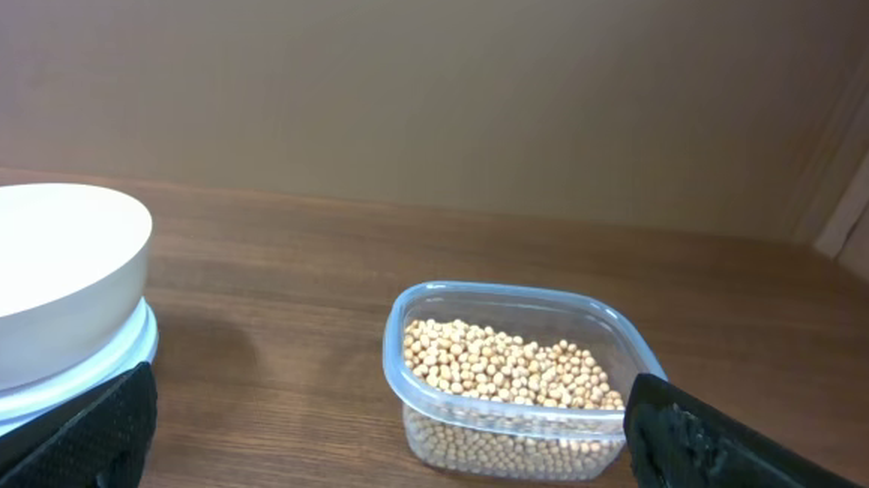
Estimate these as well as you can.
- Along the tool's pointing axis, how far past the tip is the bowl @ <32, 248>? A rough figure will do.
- about 24 cm
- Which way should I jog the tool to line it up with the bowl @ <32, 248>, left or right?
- left
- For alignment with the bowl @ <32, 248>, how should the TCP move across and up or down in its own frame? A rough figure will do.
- left by 27 cm / down by 10 cm
